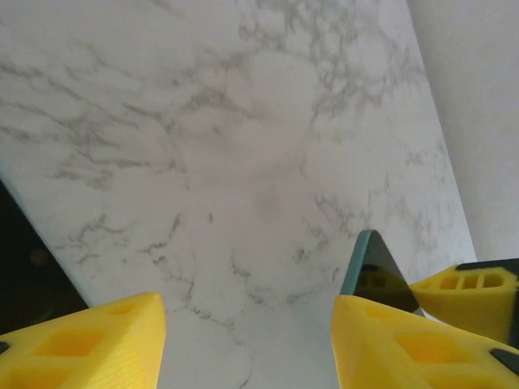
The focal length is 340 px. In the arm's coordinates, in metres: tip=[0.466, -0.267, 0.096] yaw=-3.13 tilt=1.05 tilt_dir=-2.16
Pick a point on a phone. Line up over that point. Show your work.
Phone: at (374, 279)
Where the gripper would land: (125, 308)
Offset right in the image ≈ 0.114 m
Offset up in the image ≈ 0.017 m
Image right, in the arm's axes = (cos(yaw), sin(yaw)) = (cos(-3.13), sin(-3.13)) = (-1.000, -0.012)
Image up, in the arm's axes = (-sin(yaw), cos(yaw)) = (0.012, -1.000)
Move = offset right * image right + offset up * image up = 0.114 * (-1.000, -0.012) + 0.017 * (0.012, -1.000) = (-0.114, -0.018) m
Target = tip + move = (0.466, -0.267) + (-0.114, -0.018) = (0.352, -0.285) m
Distance to move = sqrt((-0.114)^2 + (-0.018)^2) = 0.115 m
Lined up before moving (within 0.02 m)? 0.115 >= 0.02, so no
